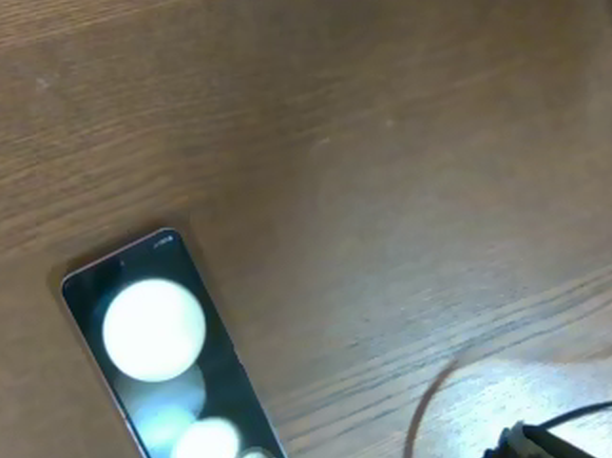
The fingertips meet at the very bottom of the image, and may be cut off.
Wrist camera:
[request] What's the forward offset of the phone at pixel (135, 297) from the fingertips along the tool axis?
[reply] 213 mm forward.
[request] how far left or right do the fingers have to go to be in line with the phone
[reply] 45 mm to the left, roughly.
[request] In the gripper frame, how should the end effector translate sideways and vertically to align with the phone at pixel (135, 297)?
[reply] It's 45 mm to the left and 104 mm down.
